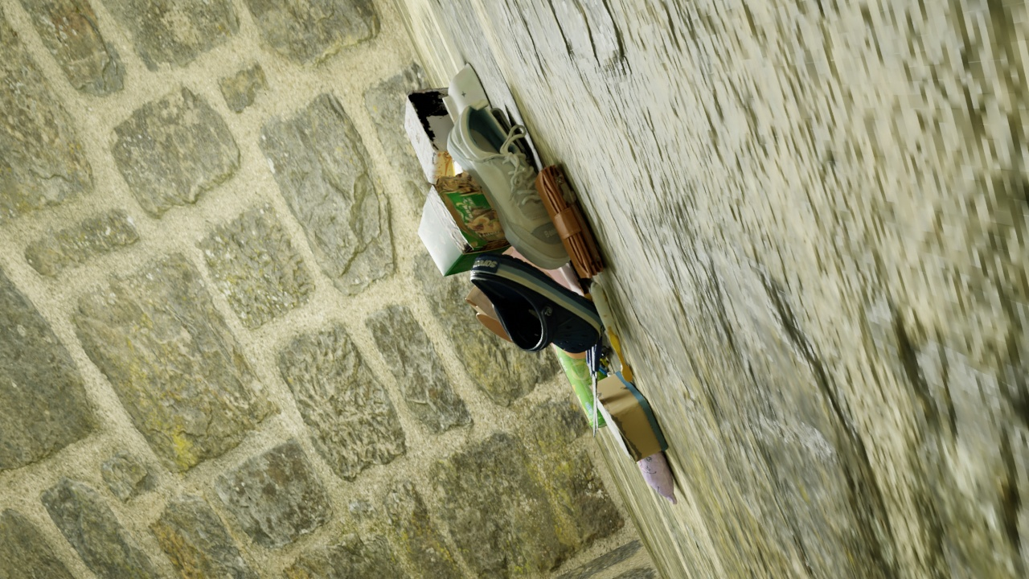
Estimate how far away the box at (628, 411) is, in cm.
107.8
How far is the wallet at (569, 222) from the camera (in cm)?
84.3
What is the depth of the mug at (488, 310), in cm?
107.7
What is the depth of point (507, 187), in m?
0.887
